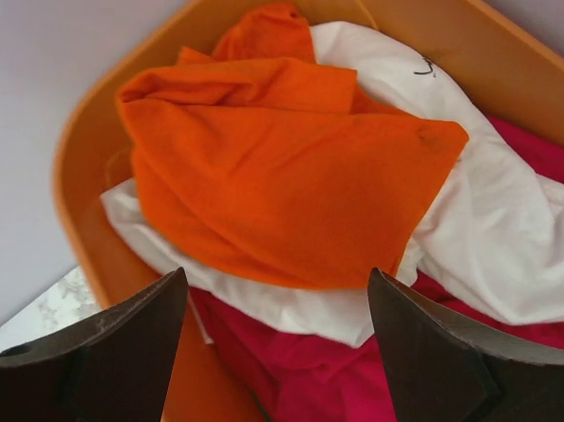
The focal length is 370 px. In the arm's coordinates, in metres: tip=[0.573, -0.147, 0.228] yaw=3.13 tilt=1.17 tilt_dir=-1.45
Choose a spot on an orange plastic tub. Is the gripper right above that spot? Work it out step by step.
Orange plastic tub: at (513, 76)
Where the gripper would land: (314, 298)
Error right in the picture: about 0.120 m
Error up in the picture: about 0.116 m
Picture right, in the arm's axes = (cos(yaw), sin(yaw)) = (cos(3.13), sin(3.13)) = (-1.000, 0.012)
Picture up, in the arm's axes = (-sin(yaw), cos(yaw)) = (-0.012, -1.000)
Move = error right * picture right + error up * picture up = 0.120 * (-1.000, 0.012) + 0.116 * (-0.012, -1.000) = (-0.121, -0.115) m
Target = tip + move = (0.573, -0.147) + (-0.121, -0.115) = (0.452, -0.262) m
Distance to move = sqrt((-0.121)^2 + (-0.115)^2) = 0.167 m
Lined up (within 0.02 m)? 0.167 >= 0.02, so no
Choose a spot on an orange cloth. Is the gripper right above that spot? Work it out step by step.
Orange cloth: at (291, 180)
Where the gripper would land: (314, 298)
Error right in the picture: about -0.009 m
Error up in the picture: about 0.070 m
Picture right, in the arm's axes = (cos(yaw), sin(yaw)) = (cos(3.13), sin(3.13)) = (-1.000, 0.012)
Picture up, in the arm's axes = (-sin(yaw), cos(yaw)) = (-0.012, -1.000)
Move = error right * picture right + error up * picture up = -0.009 * (-1.000, 0.012) + 0.070 * (-0.012, -1.000) = (0.008, -0.070) m
Target = tip + move = (0.573, -0.147) + (0.008, -0.070) = (0.581, -0.217) m
Distance to move = sqrt(0.008^2 + (-0.070)^2) = 0.070 m
Lined up (within 0.02 m)? 0.070 >= 0.02, so no
